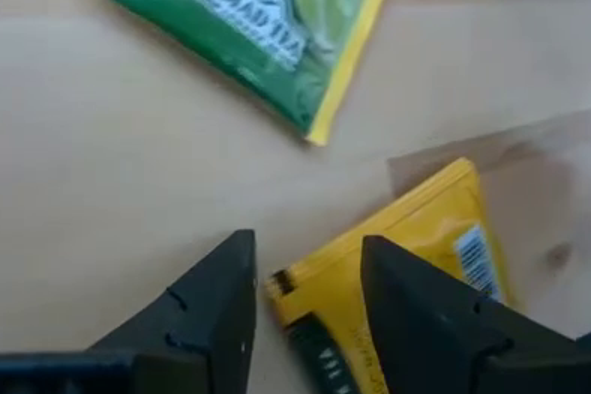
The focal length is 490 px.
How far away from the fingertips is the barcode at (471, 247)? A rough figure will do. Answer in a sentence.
Right now, the barcode at (471, 247) is 54 millimetres from the gripper tips.

